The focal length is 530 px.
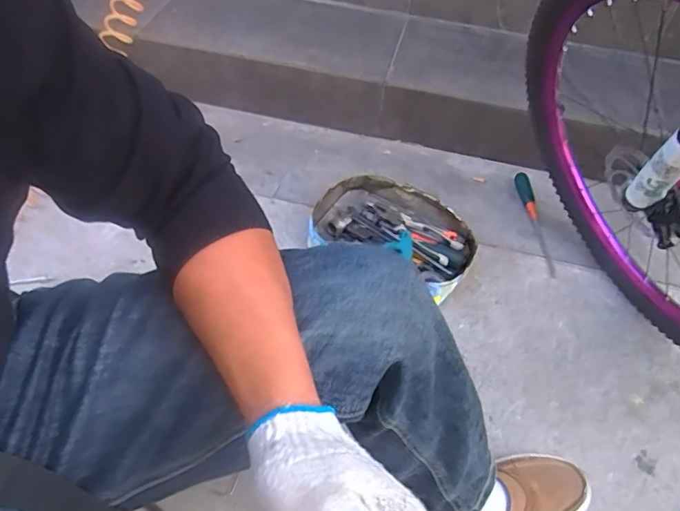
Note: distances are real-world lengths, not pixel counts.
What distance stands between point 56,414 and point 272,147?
928 mm

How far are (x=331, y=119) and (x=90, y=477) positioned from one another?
1017 mm

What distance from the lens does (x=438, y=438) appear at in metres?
0.535

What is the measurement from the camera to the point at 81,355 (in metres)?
0.420

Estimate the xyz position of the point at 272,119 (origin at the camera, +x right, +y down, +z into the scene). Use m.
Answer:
(-0.166, -0.336, 1.298)

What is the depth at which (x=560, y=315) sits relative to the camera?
3.220 feet

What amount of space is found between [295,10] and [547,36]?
737mm

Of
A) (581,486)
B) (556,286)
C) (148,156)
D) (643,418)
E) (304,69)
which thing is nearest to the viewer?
(148,156)

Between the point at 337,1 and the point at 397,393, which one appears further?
the point at 337,1

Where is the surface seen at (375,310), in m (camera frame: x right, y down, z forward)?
(0.027, 0.041, 0.398)

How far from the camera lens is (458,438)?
0.550m

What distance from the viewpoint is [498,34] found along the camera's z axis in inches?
50.37

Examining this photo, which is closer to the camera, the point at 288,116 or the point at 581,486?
the point at 581,486

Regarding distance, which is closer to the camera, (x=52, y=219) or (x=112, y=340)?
(x=112, y=340)

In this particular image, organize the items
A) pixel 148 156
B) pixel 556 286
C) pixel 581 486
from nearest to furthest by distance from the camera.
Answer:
pixel 148 156, pixel 581 486, pixel 556 286

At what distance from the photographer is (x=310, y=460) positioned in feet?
0.900

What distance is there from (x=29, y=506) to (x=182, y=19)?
1.161 m

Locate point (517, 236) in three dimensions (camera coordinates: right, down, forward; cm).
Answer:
(36.7, -3.9, 108.6)

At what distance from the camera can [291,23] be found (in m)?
1.337

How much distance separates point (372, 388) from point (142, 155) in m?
0.236

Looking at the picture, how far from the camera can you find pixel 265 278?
1.195 feet

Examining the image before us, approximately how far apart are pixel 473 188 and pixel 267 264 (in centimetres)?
88.5

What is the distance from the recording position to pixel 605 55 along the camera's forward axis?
4.036ft
